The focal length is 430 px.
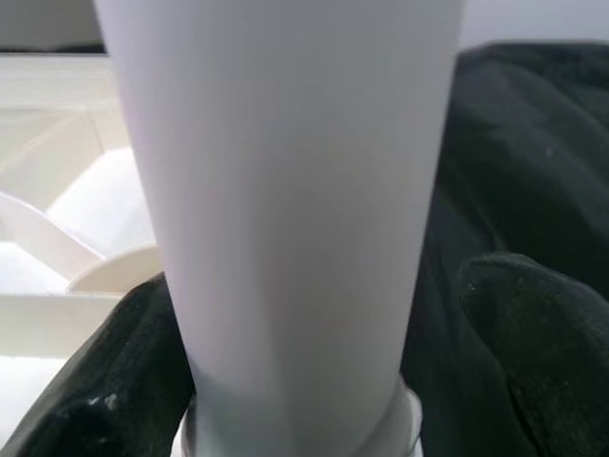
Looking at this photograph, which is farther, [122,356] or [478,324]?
[478,324]

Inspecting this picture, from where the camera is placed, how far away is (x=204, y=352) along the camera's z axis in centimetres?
6.5

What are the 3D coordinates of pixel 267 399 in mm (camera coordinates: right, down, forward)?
(-6, 26, 64)

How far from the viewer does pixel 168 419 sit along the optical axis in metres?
0.066

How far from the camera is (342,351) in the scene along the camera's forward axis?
61 millimetres

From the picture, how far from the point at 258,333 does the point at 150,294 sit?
0.94 inches

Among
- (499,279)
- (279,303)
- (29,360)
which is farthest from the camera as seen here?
(29,360)

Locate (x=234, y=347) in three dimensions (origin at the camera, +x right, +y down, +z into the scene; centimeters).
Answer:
(-1.0, 1.7, 6.1)

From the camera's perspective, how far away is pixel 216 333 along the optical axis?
0.061 m

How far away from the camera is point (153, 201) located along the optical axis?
0.058m

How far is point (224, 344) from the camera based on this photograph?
6.2 cm

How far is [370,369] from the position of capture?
0.221 feet

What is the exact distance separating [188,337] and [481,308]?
5.9 centimetres

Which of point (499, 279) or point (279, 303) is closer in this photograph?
point (279, 303)

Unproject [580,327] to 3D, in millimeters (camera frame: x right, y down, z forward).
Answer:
(43, 15, 65)

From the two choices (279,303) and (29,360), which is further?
(29,360)

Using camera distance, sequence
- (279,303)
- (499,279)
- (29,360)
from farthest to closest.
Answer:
1. (29,360)
2. (499,279)
3. (279,303)

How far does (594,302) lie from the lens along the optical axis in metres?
0.068

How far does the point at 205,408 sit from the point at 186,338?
0.047 feet

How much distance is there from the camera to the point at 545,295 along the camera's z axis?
2.84 inches

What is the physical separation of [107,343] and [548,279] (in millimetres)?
75

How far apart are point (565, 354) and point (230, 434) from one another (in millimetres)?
56
